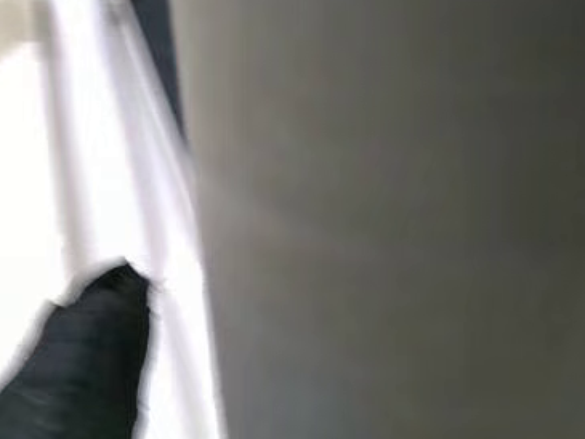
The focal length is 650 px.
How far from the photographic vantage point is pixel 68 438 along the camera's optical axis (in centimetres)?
6.2

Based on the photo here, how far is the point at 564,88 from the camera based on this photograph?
0.137 feet

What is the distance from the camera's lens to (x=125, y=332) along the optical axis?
0.080 meters

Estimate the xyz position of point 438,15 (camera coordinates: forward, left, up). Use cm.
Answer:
(4.2, -0.9, 1.3)

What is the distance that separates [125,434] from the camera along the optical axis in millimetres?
73

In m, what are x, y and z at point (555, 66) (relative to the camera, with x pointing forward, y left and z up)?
(0.041, -0.016, 0.009)

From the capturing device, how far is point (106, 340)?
0.247ft

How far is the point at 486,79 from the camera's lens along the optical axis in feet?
0.139

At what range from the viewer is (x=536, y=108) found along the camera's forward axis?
42mm

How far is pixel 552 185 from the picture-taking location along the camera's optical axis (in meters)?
0.043

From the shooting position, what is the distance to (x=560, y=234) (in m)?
0.044
